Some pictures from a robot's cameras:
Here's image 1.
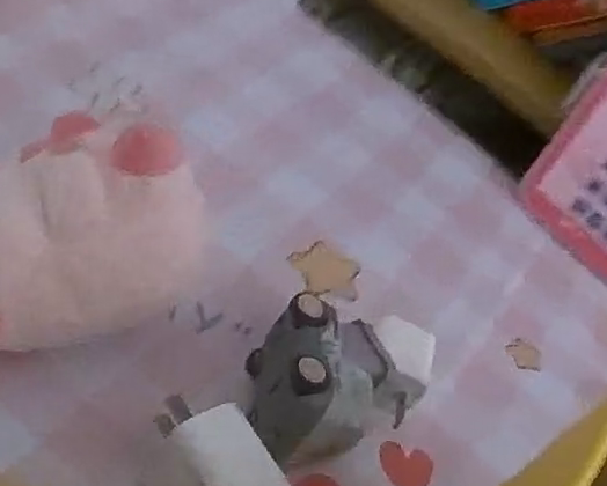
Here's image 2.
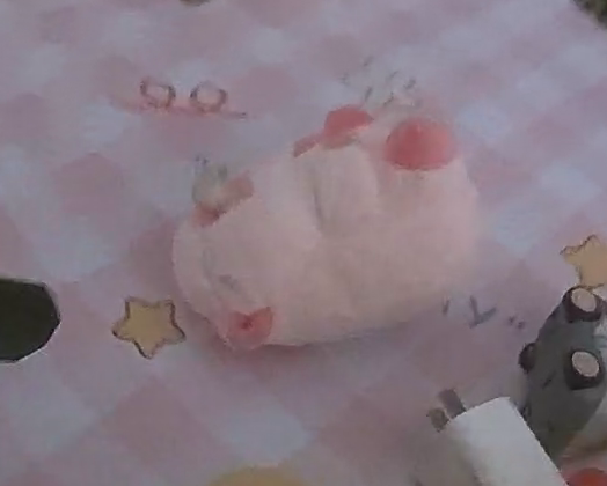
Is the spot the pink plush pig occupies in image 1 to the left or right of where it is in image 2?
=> left
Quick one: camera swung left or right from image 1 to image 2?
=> left
